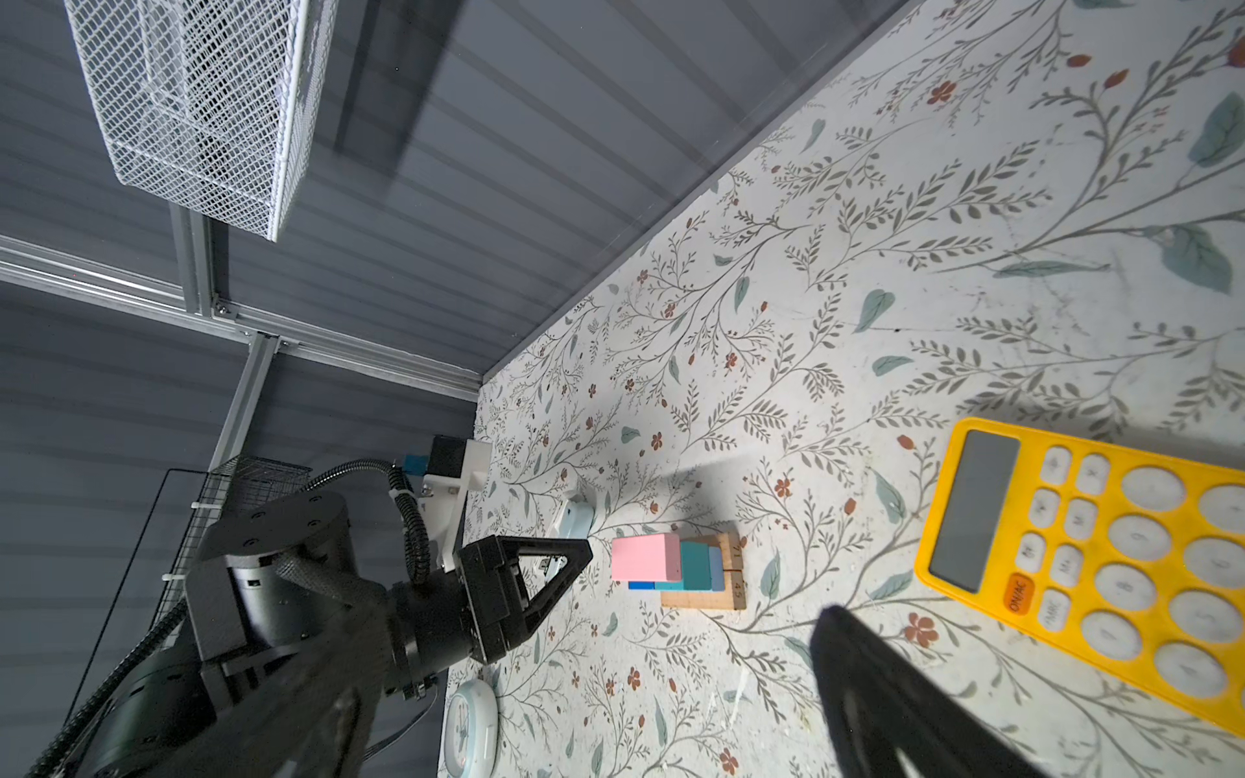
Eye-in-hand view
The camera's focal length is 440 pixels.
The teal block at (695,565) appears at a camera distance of 30.9cm.
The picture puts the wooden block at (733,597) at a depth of 31.7cm.
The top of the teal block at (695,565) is 5.4cm above the table.
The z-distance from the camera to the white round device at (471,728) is 53.5cm.
